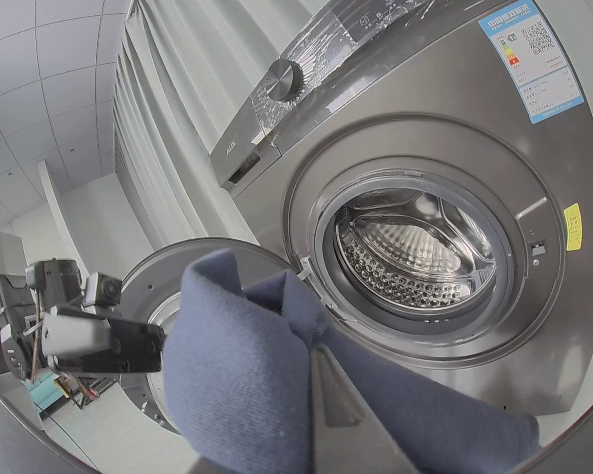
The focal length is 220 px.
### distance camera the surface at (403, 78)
The surface at (403, 78) sits about 18.5 centimeters away.

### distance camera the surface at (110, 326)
The surface at (110, 326) sits about 14.8 centimeters away.

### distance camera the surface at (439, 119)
The surface at (439, 119) sits about 18.9 centimeters away.

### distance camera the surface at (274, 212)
The surface at (274, 212) sits about 43.1 centimeters away.

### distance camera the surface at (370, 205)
The surface at (370, 205) sits about 62.4 centimeters away.

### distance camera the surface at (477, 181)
The surface at (477, 181) sits about 20.0 centimeters away.

